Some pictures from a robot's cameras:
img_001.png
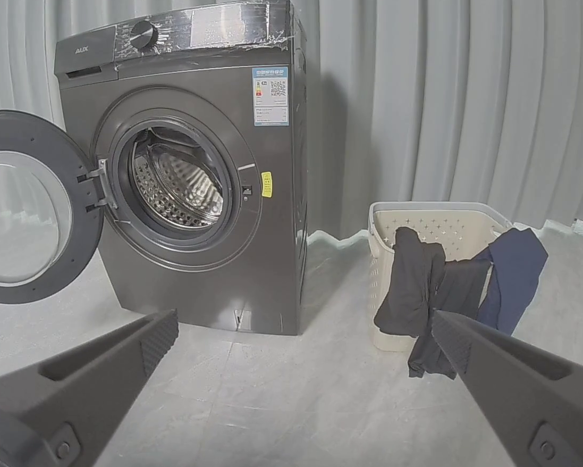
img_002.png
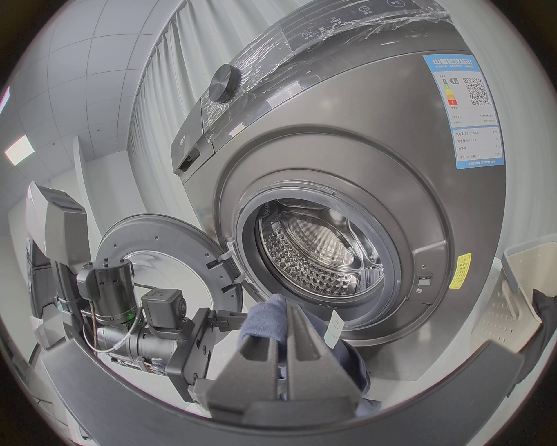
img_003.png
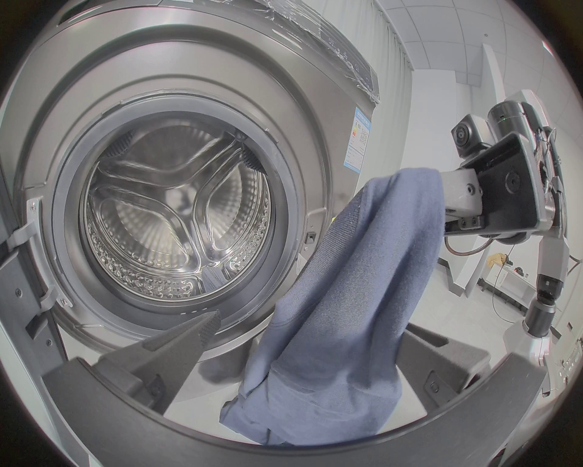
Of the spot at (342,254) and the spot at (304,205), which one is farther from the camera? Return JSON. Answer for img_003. {"answer": "spot at (304,205)"}
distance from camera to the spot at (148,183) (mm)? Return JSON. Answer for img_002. {"answer_mm": 1952}
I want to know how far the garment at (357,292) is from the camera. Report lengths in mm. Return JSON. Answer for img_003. {"answer_mm": 80}
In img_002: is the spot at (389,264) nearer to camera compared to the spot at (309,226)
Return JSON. {"answer": true}
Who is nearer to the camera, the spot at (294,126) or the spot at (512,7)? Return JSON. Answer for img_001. {"answer": "spot at (294,126)"}
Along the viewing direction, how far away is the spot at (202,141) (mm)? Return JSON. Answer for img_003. {"answer_mm": 343}
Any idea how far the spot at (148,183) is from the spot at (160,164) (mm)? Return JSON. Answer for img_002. {"answer_mm": 786}
